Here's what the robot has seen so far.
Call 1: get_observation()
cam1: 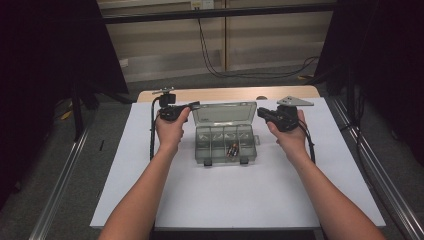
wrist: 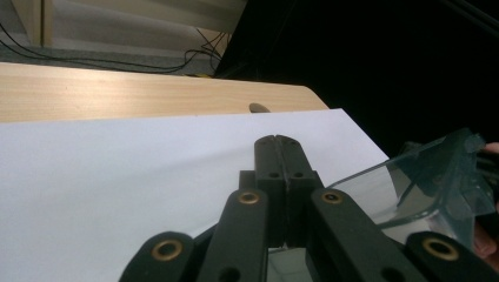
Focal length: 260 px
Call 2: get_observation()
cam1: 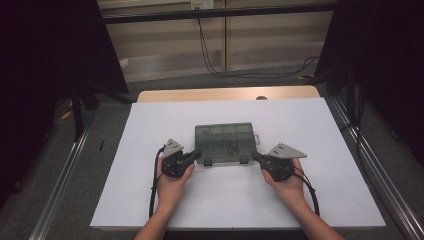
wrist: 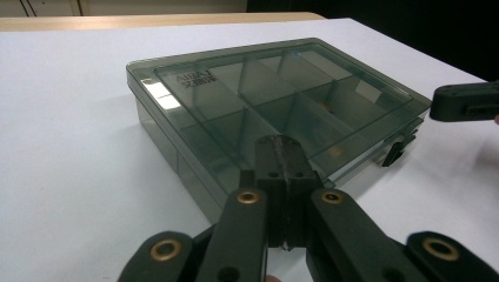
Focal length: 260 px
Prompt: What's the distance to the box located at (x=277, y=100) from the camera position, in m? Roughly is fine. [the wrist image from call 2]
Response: about 0.18m

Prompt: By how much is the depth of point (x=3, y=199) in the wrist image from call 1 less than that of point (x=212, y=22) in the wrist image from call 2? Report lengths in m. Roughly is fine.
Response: 0.29m

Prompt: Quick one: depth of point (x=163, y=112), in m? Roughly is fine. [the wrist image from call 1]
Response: about 0.32m

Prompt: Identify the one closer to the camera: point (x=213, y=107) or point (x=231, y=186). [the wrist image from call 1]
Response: point (x=231, y=186)

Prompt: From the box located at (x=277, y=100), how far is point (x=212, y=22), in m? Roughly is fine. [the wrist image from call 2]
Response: about 0.34m

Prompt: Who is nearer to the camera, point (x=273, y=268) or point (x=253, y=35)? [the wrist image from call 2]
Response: point (x=273, y=268)

